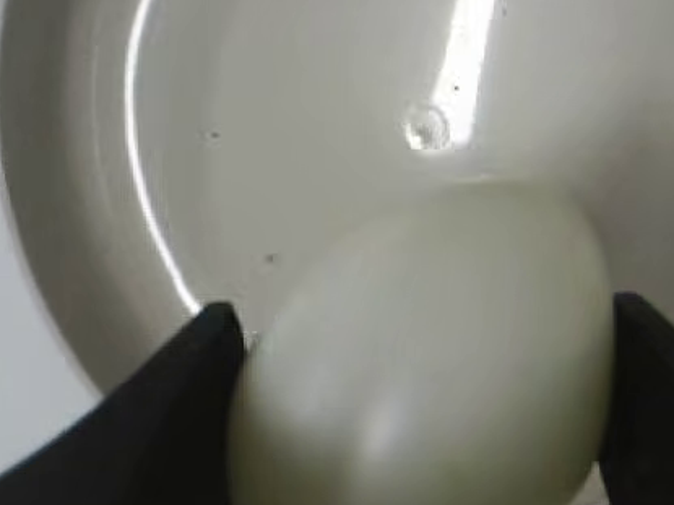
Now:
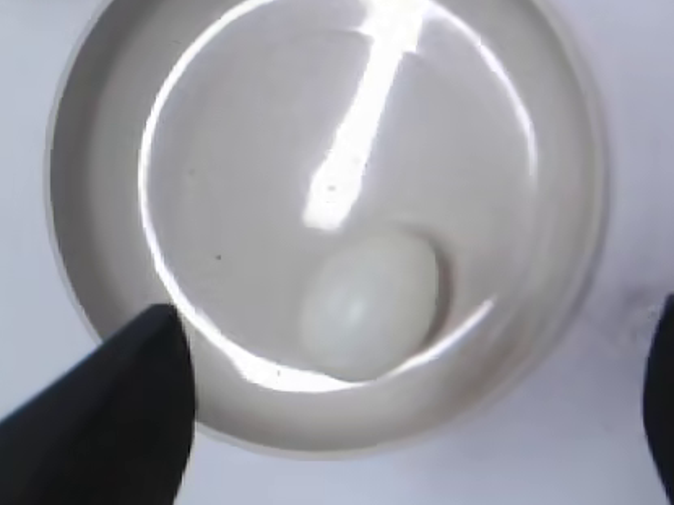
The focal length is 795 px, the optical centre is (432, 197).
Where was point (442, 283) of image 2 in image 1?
[612, 272]
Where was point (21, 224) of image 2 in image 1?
out of view
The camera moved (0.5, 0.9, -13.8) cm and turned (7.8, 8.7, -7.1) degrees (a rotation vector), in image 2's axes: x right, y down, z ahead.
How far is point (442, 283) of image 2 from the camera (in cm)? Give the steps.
Same point in image 1: (612, 272)
Lens distortion: small
With the camera's turn undone = (612, 272) rotated by (-7.8, -8.7, 7.1) degrees = (474, 395)
Parallax in y = 395 - 283 = 112 px
Pixels from centre = 395 - 197 = 198 px
Depth = (focal length * move down - pixels from centre * move ahead) / parallax = (795 * 0.9 - 198 * (-13.8)) / 112 = (715.5 - (-2732.4)) / 112 = 3447.9 / 112 = 30.8 cm
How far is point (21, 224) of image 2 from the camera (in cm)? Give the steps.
Same point in image 1: out of view, so can't triangulate
Depth by eye ~ 35.6 cm
